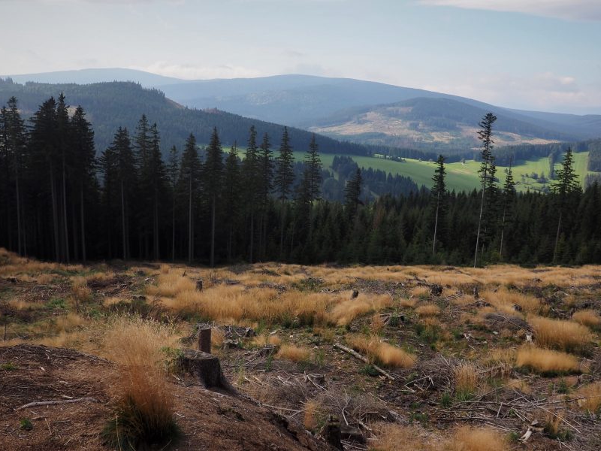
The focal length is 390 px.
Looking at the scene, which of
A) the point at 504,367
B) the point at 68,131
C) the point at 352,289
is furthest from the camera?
the point at 68,131

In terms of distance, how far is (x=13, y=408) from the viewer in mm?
4351

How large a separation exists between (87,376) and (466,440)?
17.6 ft

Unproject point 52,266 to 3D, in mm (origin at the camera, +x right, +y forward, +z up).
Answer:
(-18521, 30832, -3084)

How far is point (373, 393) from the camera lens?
25.9 ft

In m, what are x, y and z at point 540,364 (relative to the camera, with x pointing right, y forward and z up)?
(5.73, 8.98, -3.33)

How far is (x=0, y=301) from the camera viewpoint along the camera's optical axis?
16570 millimetres

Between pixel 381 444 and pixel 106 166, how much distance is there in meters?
46.9

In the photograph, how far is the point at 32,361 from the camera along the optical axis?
5950 millimetres

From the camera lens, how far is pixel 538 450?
5.77m

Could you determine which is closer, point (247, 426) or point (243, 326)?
point (247, 426)

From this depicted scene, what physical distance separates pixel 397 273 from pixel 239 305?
1566 cm

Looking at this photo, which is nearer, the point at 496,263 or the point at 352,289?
the point at 352,289

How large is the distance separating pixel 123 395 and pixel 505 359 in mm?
8754

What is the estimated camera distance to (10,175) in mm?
43758

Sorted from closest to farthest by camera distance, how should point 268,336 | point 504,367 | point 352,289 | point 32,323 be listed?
point 504,367 → point 268,336 → point 32,323 → point 352,289

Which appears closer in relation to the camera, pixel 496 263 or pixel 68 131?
pixel 68 131

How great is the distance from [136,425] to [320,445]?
2.47 m

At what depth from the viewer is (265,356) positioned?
9424mm

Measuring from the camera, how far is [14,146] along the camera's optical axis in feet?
134

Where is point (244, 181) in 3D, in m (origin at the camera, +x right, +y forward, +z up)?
(-6.95, 49.93, 5.52)

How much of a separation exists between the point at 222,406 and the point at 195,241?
49.9 metres

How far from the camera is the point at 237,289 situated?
17516 mm
